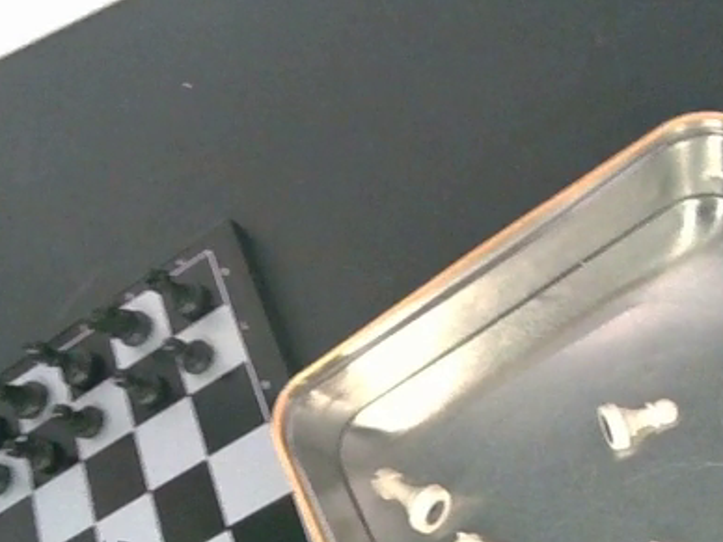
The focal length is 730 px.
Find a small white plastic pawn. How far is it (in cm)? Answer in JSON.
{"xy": [621, 423], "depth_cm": 25.3}
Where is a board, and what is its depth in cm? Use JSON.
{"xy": [179, 479], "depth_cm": 30.9}
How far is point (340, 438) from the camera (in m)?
0.289
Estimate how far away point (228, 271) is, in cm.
33.9
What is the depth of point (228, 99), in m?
0.400
